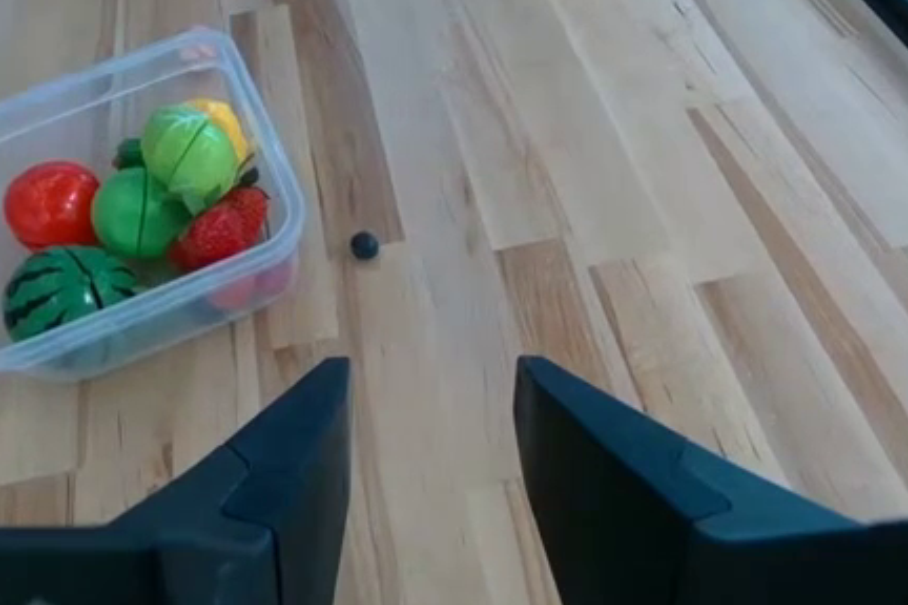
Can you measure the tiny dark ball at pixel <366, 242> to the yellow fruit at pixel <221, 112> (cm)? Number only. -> 10.6
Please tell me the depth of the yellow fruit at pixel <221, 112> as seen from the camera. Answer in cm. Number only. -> 37.1
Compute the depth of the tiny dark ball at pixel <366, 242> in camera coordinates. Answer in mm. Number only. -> 380
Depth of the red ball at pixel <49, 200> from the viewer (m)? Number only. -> 0.365
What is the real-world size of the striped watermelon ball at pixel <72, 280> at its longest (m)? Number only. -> 0.057
